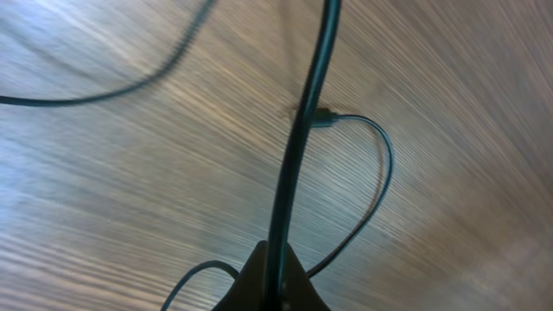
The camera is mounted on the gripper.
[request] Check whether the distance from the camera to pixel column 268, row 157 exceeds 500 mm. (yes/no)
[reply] No.
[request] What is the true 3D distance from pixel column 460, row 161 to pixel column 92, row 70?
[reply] Approximately 318 mm.
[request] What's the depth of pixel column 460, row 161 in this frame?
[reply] Approximately 279 mm.
